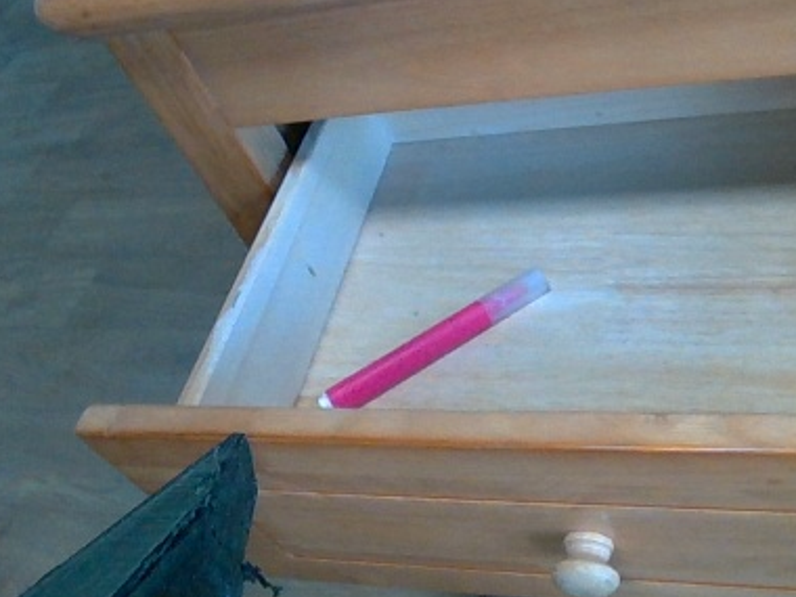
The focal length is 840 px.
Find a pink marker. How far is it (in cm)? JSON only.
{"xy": [432, 342], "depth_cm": 42.1}
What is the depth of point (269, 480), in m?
0.312
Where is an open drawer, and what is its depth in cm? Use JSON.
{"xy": [679, 459], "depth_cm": 24.9}
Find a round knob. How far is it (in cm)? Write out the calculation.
Location: (589, 562)
Endpoints: (556, 566), (612, 566)
Apparent span = 612 - 556 = 56 px
Actual span ~ 2.0 cm
Depth = focal length * actual span / apparent span = 840 * 2.0 / 56 = 30.0 cm
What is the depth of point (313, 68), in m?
0.380
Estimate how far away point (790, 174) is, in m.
0.446
